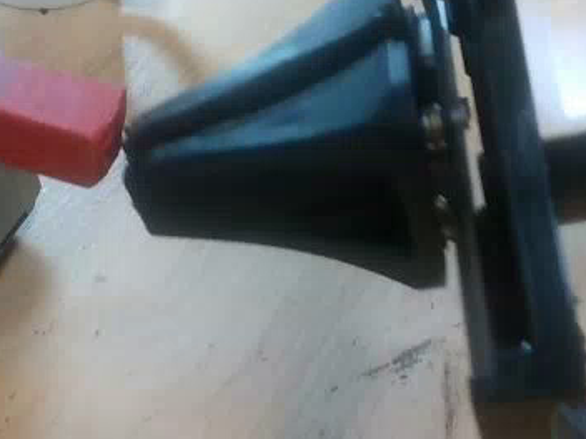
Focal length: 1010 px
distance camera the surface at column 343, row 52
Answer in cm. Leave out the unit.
21.6
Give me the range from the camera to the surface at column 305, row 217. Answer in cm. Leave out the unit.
21.8
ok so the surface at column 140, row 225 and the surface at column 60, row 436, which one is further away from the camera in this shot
surface at column 140, row 225
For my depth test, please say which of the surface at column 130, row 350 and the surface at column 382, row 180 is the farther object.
surface at column 130, row 350
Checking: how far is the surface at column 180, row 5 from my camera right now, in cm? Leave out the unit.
53.3
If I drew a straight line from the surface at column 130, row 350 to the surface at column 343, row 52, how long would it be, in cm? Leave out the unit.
18.3
